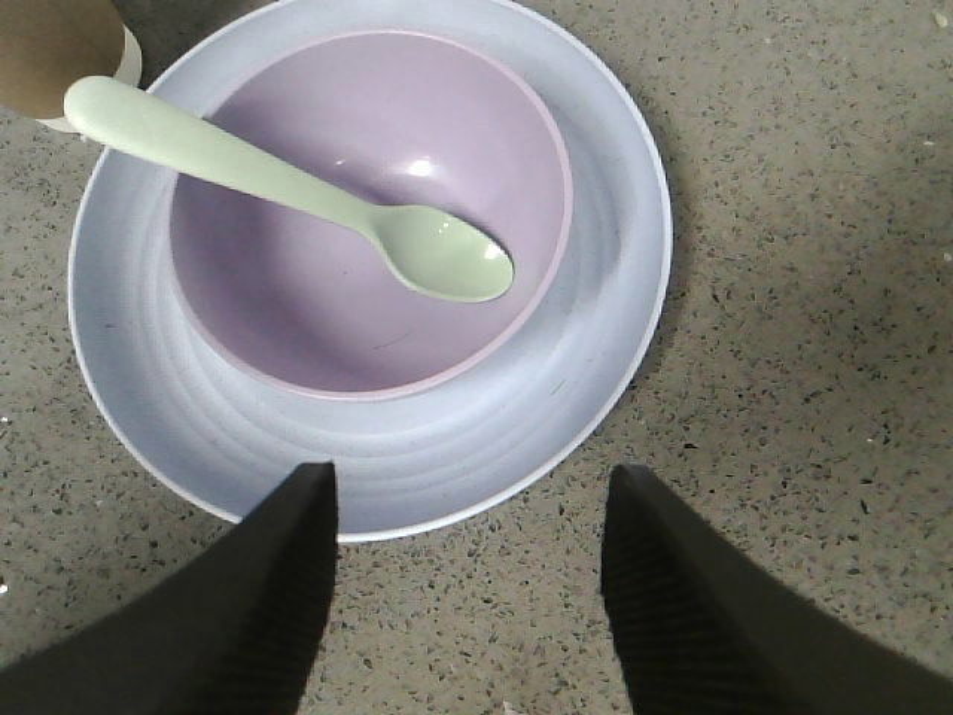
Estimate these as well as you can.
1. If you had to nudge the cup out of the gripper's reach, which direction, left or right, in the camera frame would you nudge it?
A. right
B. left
B
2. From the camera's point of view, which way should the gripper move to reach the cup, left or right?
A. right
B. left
B
